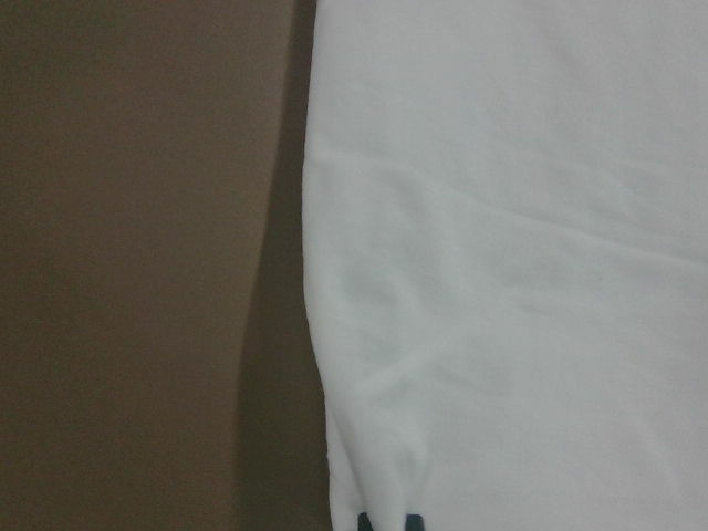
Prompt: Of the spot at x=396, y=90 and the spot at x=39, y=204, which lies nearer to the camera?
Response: The spot at x=39, y=204

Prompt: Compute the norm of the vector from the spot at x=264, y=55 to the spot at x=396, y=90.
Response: Around 4.8 cm

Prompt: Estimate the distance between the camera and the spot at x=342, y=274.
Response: Around 17.5 cm

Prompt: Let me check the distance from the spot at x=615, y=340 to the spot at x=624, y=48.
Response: Around 12.3 cm

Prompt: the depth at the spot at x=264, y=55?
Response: Around 17.7 cm

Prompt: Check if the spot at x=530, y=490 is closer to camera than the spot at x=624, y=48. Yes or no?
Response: Yes

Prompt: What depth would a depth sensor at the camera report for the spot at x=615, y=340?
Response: Around 20.4 cm

